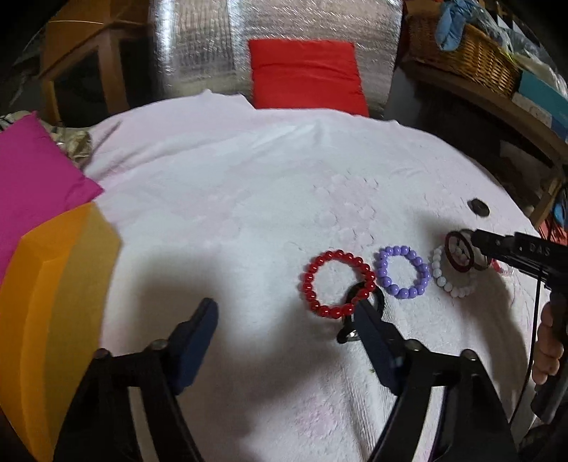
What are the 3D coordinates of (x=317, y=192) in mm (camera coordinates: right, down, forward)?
(41, -62, 255)

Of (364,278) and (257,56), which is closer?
(364,278)

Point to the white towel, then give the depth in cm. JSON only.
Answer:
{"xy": [248, 199], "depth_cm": 24.6}

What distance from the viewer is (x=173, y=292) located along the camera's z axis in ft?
0.546

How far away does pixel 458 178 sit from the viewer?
32.5 cm

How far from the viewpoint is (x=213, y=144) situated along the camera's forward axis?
36.7 cm

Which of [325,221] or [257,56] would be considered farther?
[257,56]

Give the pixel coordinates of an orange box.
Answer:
[53, 284]

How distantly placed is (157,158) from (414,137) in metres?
0.625

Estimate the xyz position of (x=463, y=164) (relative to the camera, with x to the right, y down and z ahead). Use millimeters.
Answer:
(462, -204, 389)

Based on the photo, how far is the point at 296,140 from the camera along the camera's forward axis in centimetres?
36.6

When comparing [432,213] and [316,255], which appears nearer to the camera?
[316,255]

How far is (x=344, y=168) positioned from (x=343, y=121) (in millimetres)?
264

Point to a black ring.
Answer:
[378, 302]

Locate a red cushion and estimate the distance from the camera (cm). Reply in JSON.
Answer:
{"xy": [305, 75], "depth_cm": 56.1}

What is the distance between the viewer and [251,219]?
22.5 centimetres

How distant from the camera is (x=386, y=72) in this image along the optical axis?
0.645 m

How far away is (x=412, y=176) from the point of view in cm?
29.9

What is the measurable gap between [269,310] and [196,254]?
0.088 m

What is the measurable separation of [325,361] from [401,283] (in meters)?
0.097

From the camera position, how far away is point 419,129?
0.864 metres

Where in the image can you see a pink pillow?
(31, 178)
